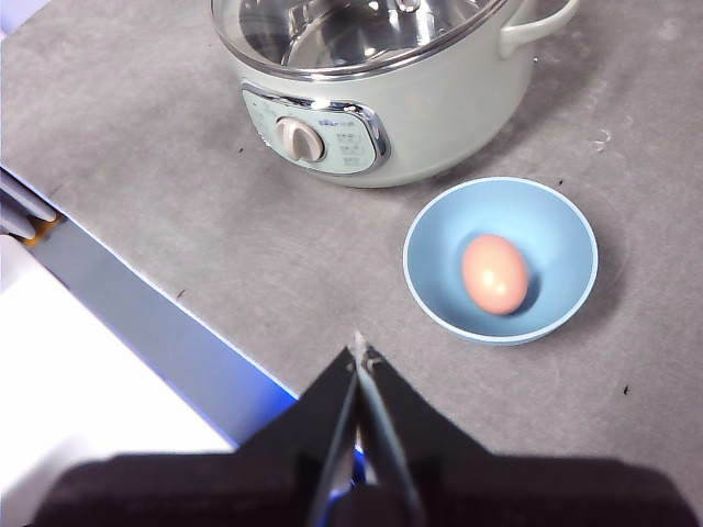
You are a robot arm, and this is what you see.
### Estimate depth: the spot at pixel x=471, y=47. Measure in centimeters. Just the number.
31.5

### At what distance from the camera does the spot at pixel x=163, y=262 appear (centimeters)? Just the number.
45.0

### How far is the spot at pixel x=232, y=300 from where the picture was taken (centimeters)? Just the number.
41.5

